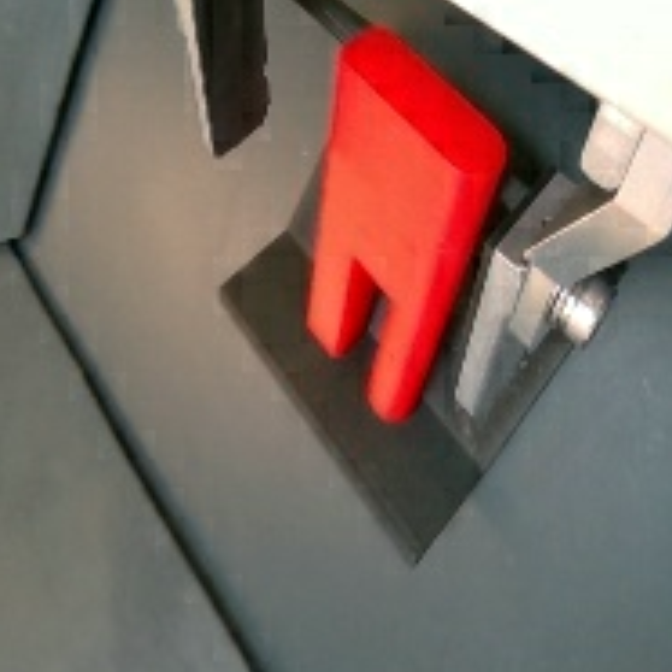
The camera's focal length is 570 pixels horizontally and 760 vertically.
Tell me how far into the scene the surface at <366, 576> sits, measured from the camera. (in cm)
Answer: 26.1
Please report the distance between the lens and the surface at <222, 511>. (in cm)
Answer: 30.5
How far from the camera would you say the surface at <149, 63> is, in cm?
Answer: 30.9
